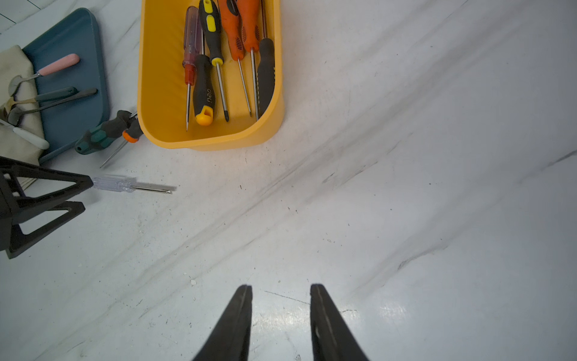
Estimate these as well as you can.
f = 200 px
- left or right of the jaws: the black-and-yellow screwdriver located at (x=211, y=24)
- left
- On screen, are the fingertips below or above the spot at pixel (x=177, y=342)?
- above
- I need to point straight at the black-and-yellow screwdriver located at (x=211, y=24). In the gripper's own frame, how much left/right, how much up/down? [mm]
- left 91mm; up 140mm
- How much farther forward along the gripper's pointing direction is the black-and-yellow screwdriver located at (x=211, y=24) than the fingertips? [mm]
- 252mm
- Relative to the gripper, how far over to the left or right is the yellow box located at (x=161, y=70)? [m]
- left 0.150m
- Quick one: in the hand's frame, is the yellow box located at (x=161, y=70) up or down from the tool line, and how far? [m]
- up 0.090m
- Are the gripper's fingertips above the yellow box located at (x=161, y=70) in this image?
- no
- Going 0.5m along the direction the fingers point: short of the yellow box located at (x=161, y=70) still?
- no
